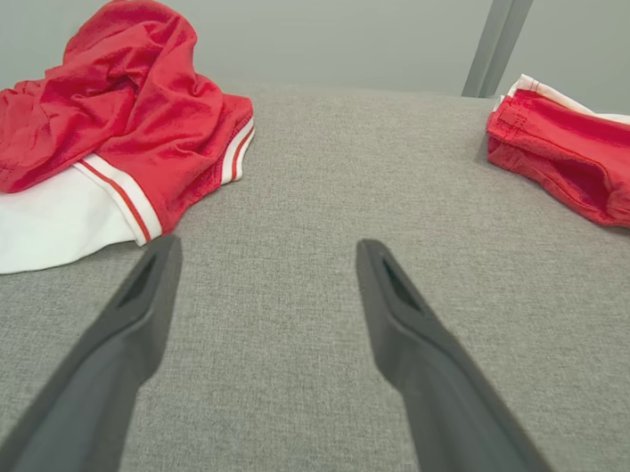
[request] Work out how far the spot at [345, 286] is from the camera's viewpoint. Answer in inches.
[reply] about 9.5 in
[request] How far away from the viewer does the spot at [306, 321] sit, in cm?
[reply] about 22.2 cm
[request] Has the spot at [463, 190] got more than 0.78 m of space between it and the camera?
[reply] nope
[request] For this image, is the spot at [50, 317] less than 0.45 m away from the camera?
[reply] yep
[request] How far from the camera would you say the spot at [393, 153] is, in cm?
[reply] about 34.3 cm
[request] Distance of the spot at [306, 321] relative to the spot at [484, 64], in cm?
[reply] about 67.7 cm
